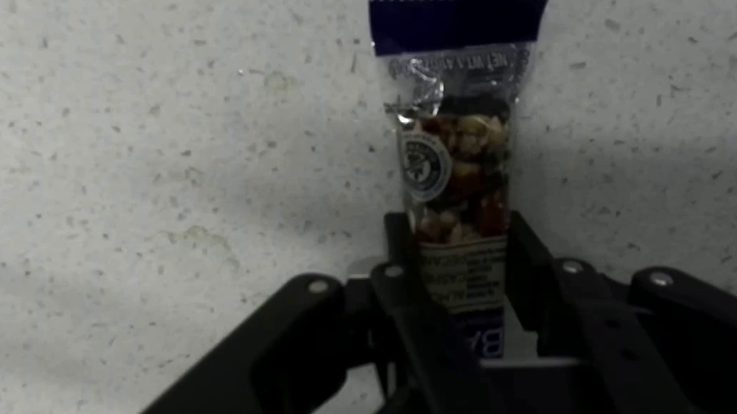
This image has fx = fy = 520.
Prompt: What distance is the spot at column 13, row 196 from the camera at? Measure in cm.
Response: About 17.4 cm

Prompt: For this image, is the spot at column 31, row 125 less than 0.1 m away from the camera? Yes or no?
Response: No

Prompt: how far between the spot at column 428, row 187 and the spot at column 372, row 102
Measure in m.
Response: About 0.034 m

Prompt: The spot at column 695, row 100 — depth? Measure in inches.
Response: About 6.1 in

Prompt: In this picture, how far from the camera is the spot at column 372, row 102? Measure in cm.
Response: About 15.7 cm

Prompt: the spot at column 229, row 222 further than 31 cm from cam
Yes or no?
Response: No

